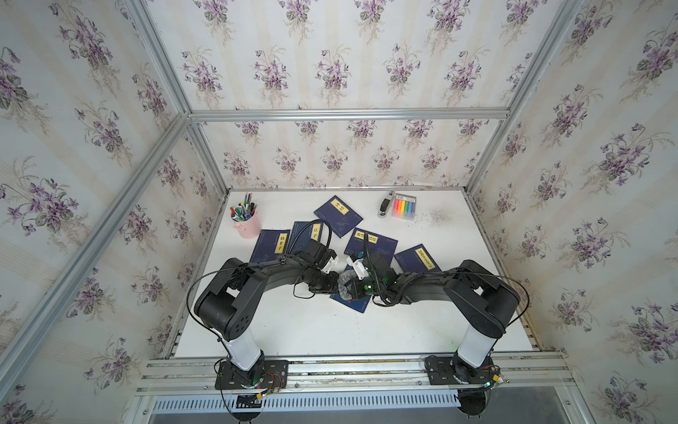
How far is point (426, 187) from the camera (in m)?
1.291
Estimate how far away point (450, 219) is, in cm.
112.7
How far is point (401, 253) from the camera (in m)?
1.006
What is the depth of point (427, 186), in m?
1.289
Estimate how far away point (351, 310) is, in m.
0.868
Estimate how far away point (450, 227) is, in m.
1.109
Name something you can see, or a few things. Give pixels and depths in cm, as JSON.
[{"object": "grey black stapler", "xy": [385, 207], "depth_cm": 111.3}, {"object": "clear box of highlighters", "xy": [404, 206], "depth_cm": 115.8}]
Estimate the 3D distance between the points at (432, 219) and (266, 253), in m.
0.714
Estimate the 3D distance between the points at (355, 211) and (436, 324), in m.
0.537
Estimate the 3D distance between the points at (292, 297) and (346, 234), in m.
0.366
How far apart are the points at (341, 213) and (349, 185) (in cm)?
20.9
